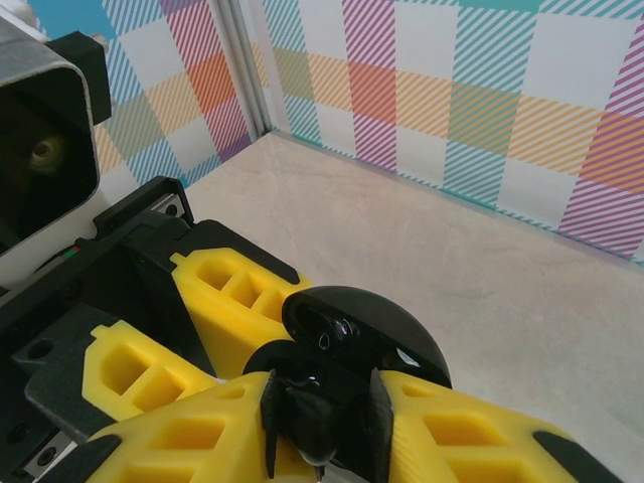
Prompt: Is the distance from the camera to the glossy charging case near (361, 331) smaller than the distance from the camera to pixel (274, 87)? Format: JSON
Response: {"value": true}

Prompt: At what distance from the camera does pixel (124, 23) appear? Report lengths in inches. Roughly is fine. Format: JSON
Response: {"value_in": 24}

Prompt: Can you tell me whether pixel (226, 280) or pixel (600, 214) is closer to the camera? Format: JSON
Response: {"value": "pixel (226, 280)"}

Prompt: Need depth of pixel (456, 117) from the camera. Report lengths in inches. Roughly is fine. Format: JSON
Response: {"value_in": 21}

